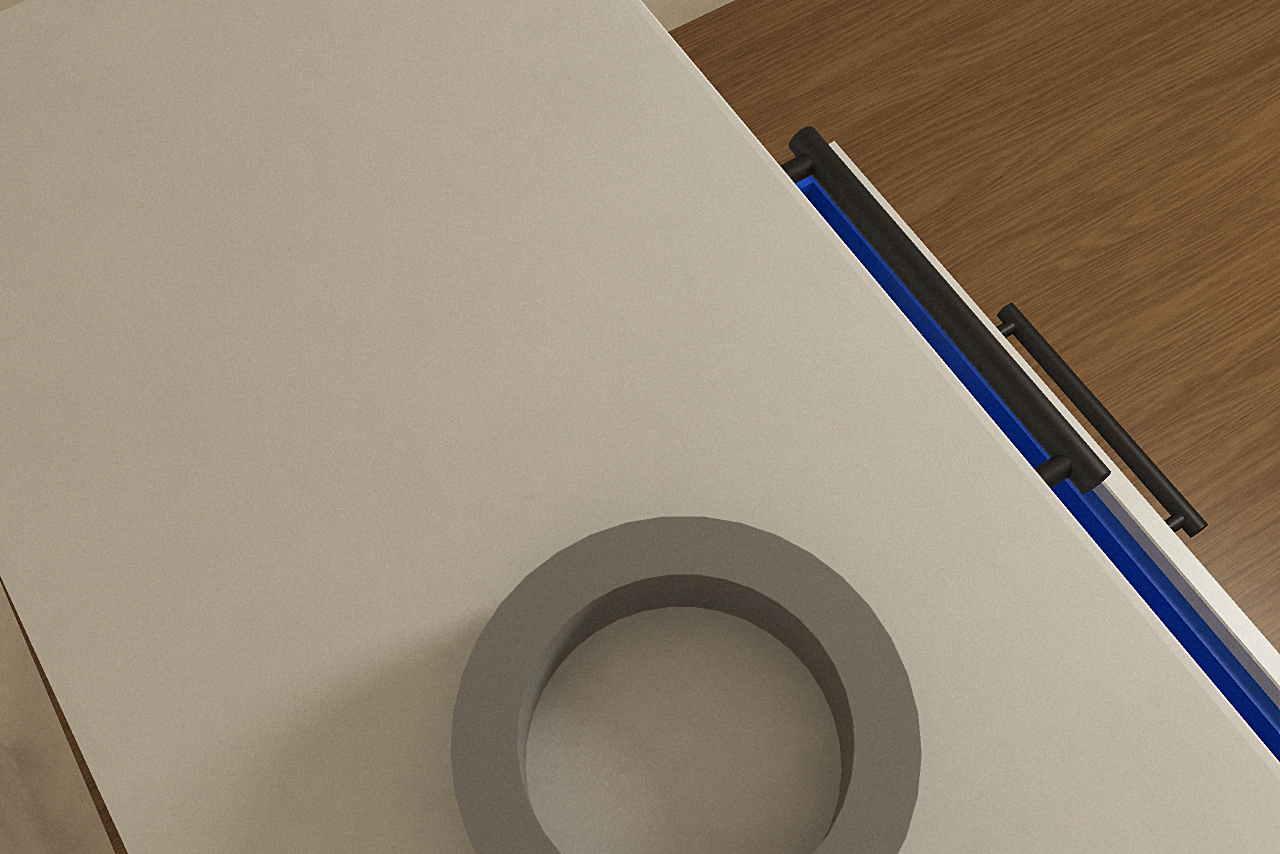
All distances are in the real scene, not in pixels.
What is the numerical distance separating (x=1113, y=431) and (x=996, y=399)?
6.6 centimetres

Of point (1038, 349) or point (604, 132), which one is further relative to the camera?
point (1038, 349)

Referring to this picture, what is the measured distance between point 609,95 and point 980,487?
0.163m

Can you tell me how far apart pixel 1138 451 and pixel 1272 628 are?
0.639 feet

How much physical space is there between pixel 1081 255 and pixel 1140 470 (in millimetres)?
270

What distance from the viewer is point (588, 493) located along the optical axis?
0.365 m

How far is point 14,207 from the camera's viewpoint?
40.6 cm

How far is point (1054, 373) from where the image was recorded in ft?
2.425

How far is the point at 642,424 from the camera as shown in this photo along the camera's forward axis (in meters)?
0.374

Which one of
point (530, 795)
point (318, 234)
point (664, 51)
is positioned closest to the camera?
point (530, 795)

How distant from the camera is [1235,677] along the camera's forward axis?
0.647 metres

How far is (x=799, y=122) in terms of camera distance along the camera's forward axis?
39.09 inches

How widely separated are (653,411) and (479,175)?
0.093 metres

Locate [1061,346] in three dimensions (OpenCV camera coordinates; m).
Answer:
(0.276, -0.053, 0.911)

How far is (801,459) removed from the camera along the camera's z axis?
0.369 m

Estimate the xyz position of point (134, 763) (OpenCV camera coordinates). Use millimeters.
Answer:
(-122, 81, 335)

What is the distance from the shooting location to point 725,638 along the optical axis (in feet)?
1.141

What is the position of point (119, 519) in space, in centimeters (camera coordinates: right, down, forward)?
(-13.6, 2.4, 36.3)

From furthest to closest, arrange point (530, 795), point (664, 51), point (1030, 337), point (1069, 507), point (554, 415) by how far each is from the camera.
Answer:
point (1030, 337), point (1069, 507), point (664, 51), point (554, 415), point (530, 795)

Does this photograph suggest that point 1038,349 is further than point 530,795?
Yes

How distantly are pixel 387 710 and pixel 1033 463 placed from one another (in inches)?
18.01

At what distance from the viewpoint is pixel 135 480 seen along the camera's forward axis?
368 millimetres

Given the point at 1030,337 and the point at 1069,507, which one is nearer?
the point at 1069,507
